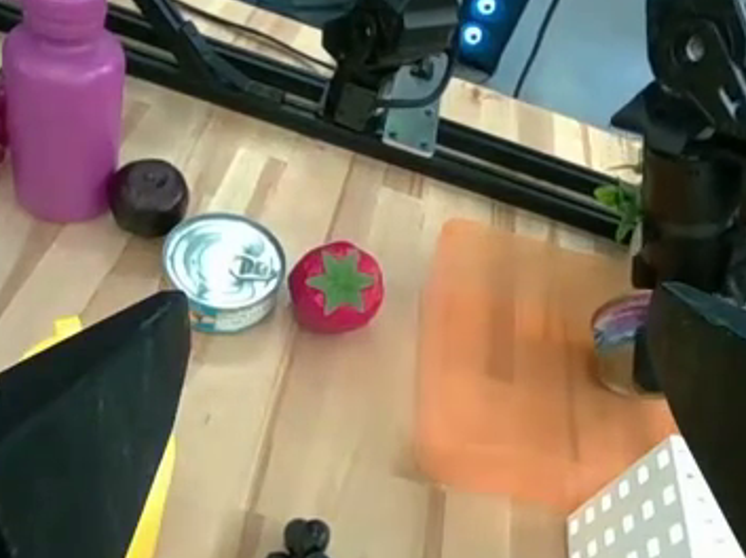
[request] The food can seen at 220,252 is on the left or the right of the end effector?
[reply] Left
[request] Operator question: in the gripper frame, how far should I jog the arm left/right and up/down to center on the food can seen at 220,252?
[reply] Left 116 millimetres / down 143 millimetres
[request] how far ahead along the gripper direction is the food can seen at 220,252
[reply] 344 millimetres
